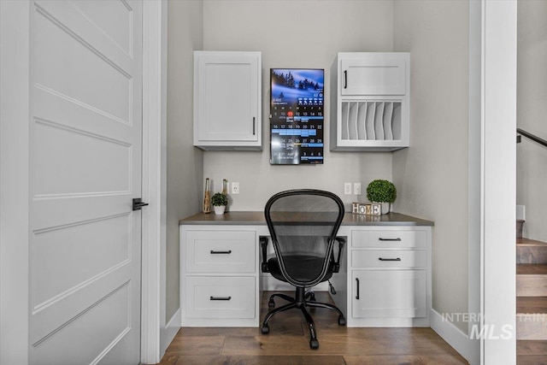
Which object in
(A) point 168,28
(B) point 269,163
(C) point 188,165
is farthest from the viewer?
(B) point 269,163

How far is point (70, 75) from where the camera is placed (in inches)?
41.0

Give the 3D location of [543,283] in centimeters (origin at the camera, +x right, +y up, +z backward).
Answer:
(184, -69, -191)

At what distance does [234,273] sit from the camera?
2033mm

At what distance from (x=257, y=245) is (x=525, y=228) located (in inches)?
90.8

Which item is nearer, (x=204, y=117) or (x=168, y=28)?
(x=168, y=28)

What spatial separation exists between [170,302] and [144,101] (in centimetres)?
128

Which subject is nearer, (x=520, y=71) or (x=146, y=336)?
(x=146, y=336)

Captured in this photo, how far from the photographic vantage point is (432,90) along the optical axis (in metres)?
2.05

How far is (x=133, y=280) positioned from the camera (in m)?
1.54

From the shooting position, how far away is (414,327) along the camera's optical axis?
2.05 metres

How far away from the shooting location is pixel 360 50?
2771mm

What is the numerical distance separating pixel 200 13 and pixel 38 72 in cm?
213

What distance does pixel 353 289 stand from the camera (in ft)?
6.72

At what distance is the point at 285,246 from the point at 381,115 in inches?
58.6

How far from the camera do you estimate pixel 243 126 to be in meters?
2.37

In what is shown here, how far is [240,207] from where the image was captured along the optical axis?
2.75m

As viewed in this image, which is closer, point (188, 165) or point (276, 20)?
point (188, 165)

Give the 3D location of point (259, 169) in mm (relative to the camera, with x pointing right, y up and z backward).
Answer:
(-138, 126, -2752)

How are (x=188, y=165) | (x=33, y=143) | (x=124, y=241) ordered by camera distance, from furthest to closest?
(x=188, y=165) → (x=124, y=241) → (x=33, y=143)

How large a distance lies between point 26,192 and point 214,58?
73.4 inches

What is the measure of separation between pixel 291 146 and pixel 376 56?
3.41 feet

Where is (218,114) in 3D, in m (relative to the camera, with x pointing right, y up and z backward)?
(-0.46, 0.58, -2.36)
